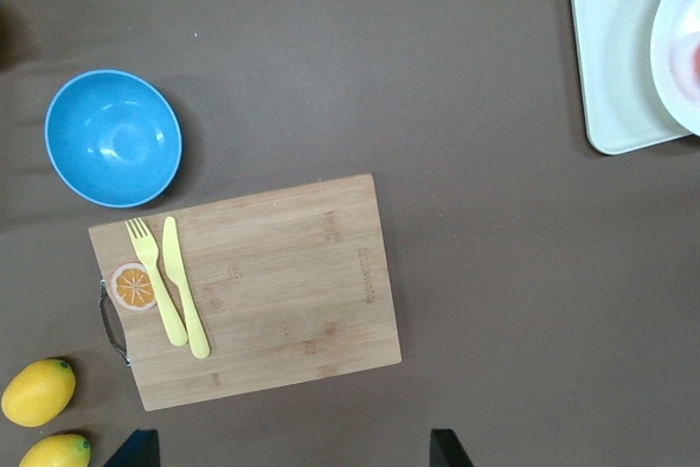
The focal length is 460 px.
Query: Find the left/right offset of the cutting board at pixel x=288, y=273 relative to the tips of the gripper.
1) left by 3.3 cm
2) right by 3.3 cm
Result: 1
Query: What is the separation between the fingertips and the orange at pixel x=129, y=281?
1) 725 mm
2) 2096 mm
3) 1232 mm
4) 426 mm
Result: 4
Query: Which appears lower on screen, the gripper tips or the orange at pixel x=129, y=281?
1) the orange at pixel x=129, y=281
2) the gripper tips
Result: 2
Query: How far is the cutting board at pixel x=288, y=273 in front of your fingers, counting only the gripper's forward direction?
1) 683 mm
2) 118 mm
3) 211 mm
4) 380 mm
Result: 4
